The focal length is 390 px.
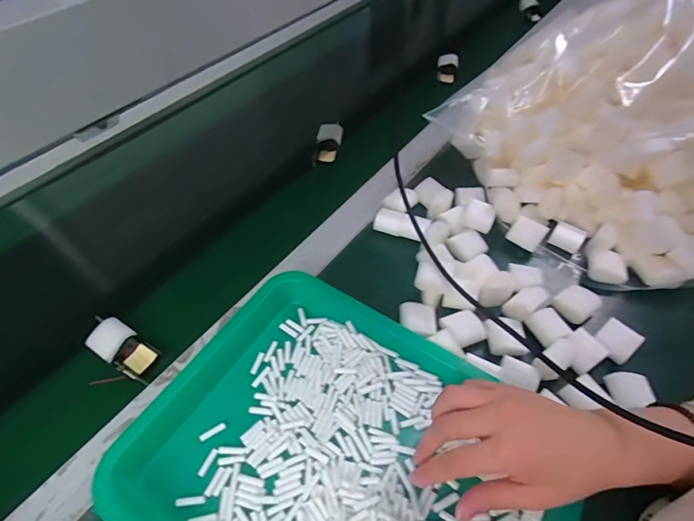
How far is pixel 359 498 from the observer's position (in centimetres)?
31.0

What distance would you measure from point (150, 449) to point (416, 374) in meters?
0.244

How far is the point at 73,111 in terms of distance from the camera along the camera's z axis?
0.619 m

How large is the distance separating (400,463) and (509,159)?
379 mm

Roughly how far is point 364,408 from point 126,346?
25.8 centimetres

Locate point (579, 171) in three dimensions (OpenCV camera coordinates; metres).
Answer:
(0.293, -0.112, 0.486)

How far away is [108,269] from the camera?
2.358 ft

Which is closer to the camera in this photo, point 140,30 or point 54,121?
point 140,30

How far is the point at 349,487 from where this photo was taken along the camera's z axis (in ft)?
1.027

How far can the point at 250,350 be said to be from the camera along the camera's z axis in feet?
1.302

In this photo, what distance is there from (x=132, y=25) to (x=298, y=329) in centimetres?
49.7

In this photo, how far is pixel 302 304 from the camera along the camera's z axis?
42.2 cm

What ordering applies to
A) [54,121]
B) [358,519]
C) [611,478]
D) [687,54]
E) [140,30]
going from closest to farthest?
1. [611,478]
2. [358,519]
3. [687,54]
4. [140,30]
5. [54,121]

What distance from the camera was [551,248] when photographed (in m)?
0.476

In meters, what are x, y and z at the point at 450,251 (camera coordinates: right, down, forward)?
(0.123, -0.011, 0.460)

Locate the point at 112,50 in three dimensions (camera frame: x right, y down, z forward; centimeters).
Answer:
(-35.0, -31.4, 57.7)

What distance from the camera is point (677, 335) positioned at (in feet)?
1.369

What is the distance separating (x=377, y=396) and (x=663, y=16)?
573mm

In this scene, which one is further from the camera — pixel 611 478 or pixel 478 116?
pixel 478 116

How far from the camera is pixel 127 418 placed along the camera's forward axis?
364 mm

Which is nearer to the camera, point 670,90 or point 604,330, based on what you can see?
point 604,330

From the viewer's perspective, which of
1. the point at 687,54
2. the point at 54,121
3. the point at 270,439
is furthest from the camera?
the point at 54,121

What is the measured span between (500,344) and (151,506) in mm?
334
